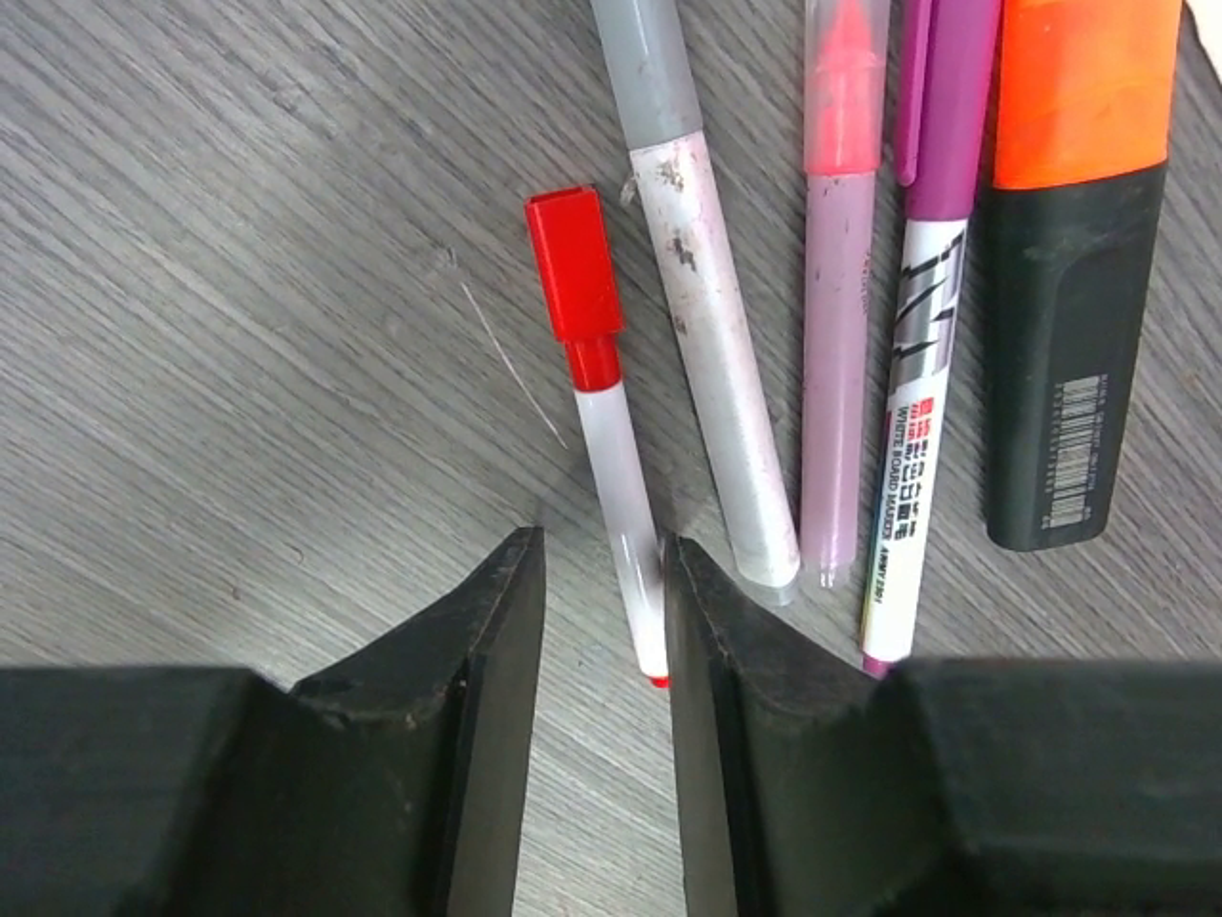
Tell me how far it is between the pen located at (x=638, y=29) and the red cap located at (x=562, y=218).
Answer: 3.0 cm.
